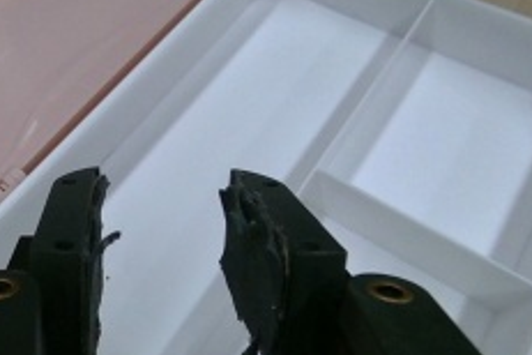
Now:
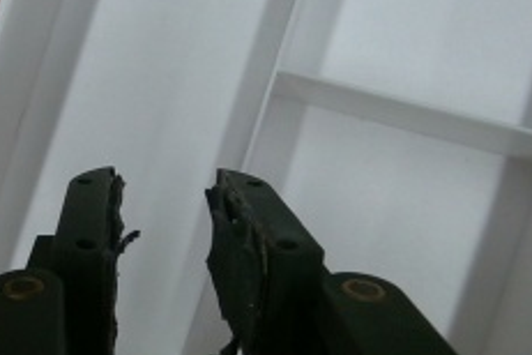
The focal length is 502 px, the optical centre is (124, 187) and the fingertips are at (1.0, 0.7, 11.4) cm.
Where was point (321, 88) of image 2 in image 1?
[345, 196]
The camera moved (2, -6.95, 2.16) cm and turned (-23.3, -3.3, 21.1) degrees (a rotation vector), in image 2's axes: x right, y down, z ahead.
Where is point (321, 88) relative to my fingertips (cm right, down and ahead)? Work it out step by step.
In image 1: (345, 196)
Lens distortion: small
Corrected for the turn = (345, 196) rotated by (23.3, 3.3, -21.1) degrees = (354, -120)
Disparity in y = -120 - 88 = -208 px
Pixels from centre = -120 - 187 = -307 px
Depth = (focal length × move down - pixels from centre × move ahead) / disparity = (502 × (-6.95) - (-307) × 2.16) / (-208) = (-3488.9 - (-663.12)) / (-208) = -2825.78 / (-208) = 13.6 cm
Right of the camera = (x - centre x) × depth / focal length = (321 - 124) × 13.6 / 502 = 5.3 cm
Down from the camera = (y - centre y) × depth / focal length = (88 - 187) × 13.6 / 502 = -2.7 cm
From the fingertips = (right, down, depth) - fingertips = (5.3, -2.7, 13.6) - (1.0, 0.7, 11.4) = (4.3, -3.4, 2.2) cm
Between the fingers? no
